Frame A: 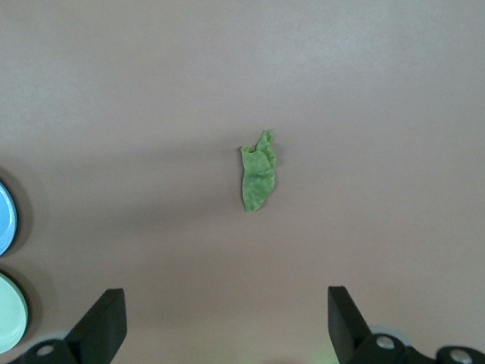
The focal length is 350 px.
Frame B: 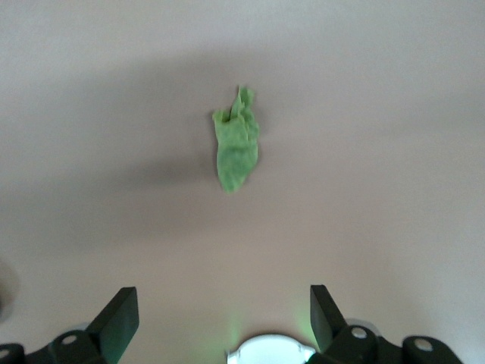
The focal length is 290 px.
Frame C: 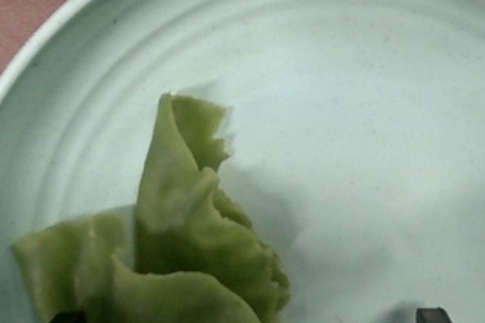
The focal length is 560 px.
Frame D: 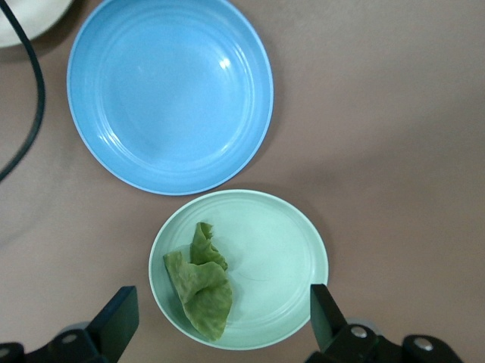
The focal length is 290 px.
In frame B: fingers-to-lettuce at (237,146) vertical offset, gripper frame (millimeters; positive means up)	81
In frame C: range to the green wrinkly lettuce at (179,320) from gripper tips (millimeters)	40
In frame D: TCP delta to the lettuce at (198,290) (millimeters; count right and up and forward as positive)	(-38, -76, 149)
